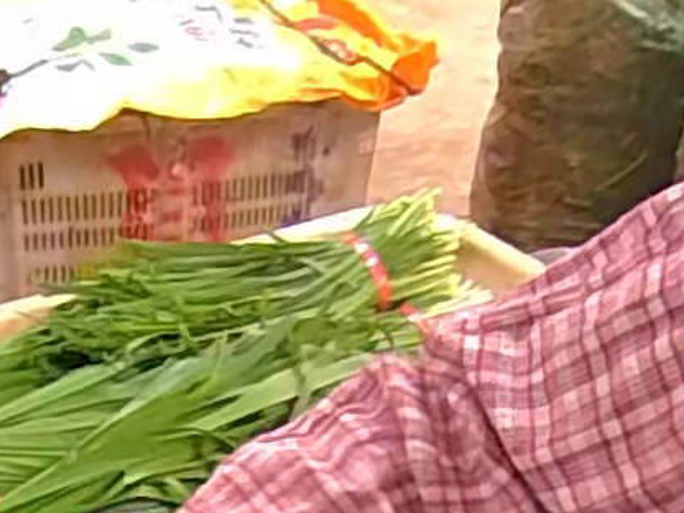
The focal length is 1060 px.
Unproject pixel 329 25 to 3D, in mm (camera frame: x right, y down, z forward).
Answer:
(-20, -333, 1538)

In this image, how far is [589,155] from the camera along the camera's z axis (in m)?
1.593

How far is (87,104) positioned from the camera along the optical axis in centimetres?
121.1

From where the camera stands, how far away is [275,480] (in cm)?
34.8

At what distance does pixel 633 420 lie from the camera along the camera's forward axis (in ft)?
0.995

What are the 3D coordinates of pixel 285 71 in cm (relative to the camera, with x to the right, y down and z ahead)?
(-7.1, -22.7, 130.1)

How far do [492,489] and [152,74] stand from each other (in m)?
1.009

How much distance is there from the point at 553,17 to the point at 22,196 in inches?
29.65

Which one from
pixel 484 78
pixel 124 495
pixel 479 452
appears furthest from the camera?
pixel 484 78

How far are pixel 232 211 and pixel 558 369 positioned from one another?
107.0cm

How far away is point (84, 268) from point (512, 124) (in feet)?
2.193

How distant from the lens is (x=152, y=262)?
2.886ft

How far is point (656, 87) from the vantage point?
1571 mm

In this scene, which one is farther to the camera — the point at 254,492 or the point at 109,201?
the point at 109,201

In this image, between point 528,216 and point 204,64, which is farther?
point 528,216

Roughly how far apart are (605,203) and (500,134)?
0.604 ft

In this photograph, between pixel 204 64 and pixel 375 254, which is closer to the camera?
pixel 375 254

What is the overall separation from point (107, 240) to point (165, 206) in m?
0.087

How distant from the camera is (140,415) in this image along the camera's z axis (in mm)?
702

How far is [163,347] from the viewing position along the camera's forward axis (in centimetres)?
78.2

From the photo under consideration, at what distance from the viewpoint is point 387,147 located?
202.3 centimetres

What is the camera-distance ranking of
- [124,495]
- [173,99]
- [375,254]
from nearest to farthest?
[124,495], [375,254], [173,99]

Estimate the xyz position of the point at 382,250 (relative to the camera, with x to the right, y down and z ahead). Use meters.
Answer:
(0.035, -0.005, 0.969)
